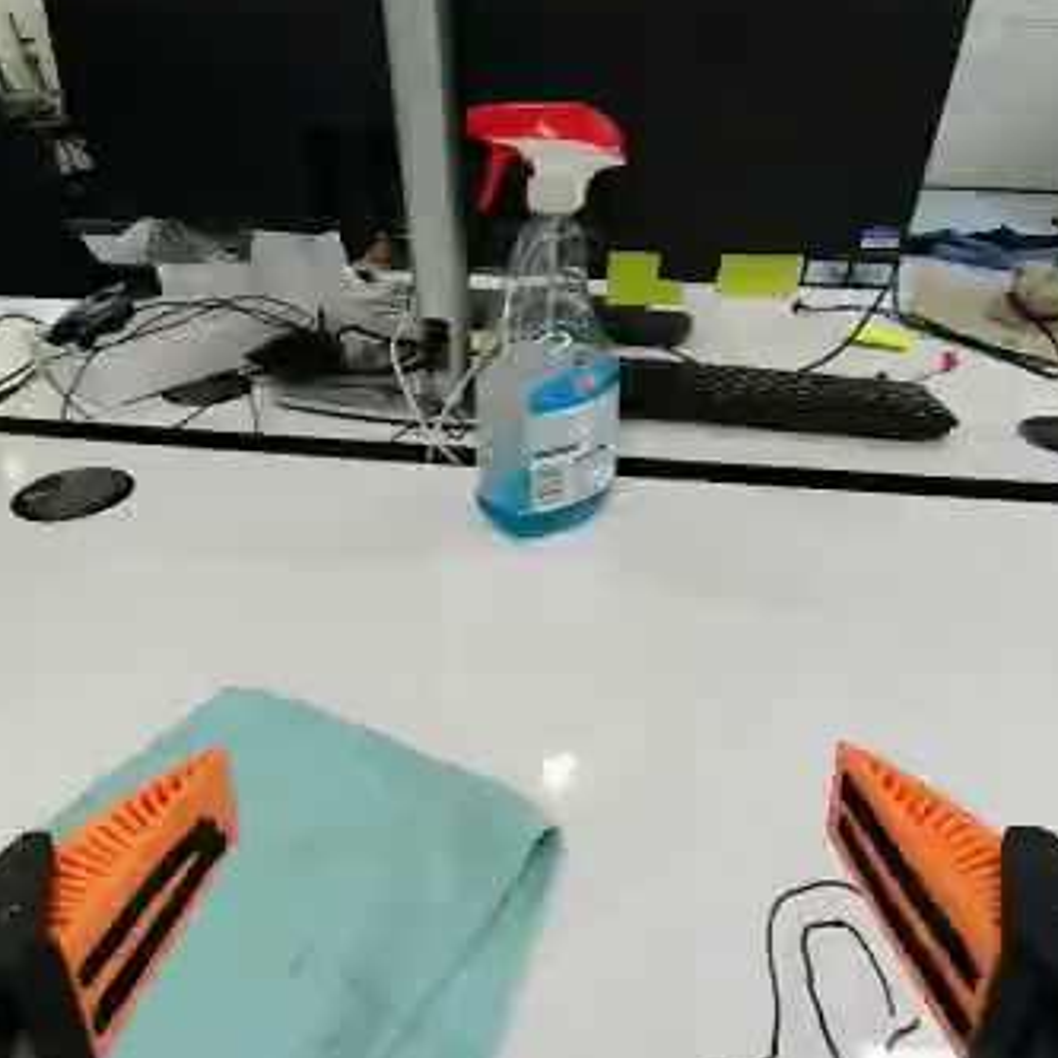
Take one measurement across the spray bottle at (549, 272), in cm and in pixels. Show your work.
Actual span ≈ 26.0 cm
Opposite edges: (545, 104), (556, 530)
Span in pixels = √((556 − 545)² + (530 − 104)²) = 426 px
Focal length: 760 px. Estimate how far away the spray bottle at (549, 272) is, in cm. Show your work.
Depth = focal length × actual span / span in pixels = 760 × 26.0 / 426 = 46.4 cm
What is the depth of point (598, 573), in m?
0.519
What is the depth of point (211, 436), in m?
0.687
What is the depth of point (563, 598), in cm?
49.4
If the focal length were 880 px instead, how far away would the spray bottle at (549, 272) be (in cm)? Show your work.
Depth = focal length × actual span / span in pixels = 880 × 26.0 / 426 = 53.7 cm
